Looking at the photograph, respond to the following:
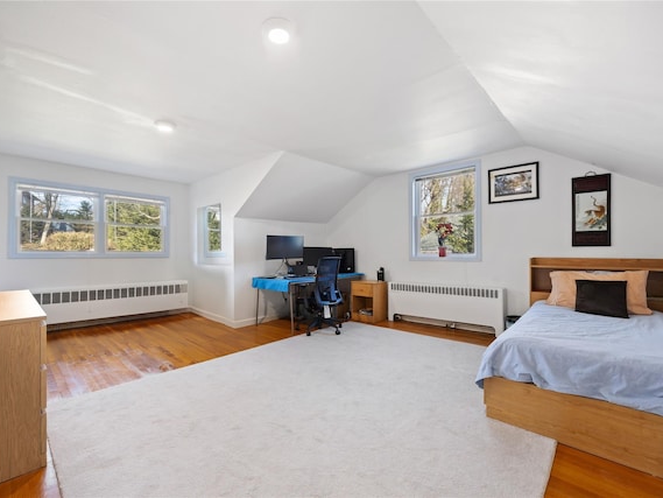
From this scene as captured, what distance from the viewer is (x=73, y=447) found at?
1.82 meters

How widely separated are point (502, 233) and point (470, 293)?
36.9 inches

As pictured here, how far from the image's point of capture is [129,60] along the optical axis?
6.71 ft

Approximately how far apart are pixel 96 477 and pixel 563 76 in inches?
132

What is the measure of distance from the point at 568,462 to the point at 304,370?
2053mm

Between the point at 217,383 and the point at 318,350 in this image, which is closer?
the point at 217,383

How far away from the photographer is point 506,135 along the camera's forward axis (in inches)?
145

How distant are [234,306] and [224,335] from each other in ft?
1.83

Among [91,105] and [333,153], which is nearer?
[91,105]

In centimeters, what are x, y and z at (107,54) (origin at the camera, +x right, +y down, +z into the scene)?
(-149, -129, 197)

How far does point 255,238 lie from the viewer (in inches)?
203

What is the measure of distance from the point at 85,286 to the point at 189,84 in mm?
4007

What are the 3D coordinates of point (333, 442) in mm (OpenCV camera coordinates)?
(9, 1209, 1919)

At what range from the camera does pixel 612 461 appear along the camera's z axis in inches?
72.8

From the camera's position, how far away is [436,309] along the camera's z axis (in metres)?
4.74

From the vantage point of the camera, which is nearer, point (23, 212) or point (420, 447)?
point (420, 447)

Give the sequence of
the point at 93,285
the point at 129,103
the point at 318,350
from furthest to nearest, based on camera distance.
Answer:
the point at 93,285
the point at 318,350
the point at 129,103

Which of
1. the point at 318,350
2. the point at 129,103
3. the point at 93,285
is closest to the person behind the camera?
the point at 129,103

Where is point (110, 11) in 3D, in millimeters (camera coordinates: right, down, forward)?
(-1195, -1278, 1599)

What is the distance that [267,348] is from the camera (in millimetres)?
3750

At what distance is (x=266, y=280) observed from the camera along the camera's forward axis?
4.77 meters

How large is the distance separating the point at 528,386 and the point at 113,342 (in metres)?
4.59

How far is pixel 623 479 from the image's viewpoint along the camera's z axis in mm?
1698
